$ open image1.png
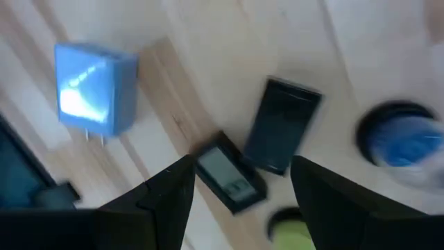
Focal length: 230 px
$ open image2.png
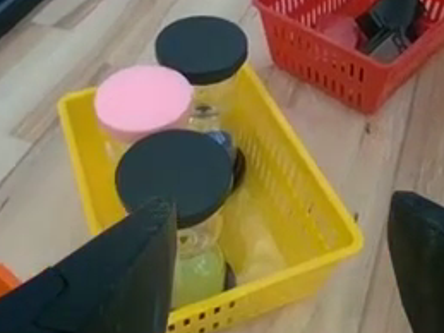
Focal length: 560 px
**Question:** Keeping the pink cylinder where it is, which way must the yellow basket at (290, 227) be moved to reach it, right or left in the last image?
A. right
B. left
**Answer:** B

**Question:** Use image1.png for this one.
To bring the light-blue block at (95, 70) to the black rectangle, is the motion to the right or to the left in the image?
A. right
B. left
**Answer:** A

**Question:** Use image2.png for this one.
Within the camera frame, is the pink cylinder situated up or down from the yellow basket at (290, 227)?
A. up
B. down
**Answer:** A

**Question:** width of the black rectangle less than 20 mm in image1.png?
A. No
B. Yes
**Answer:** A

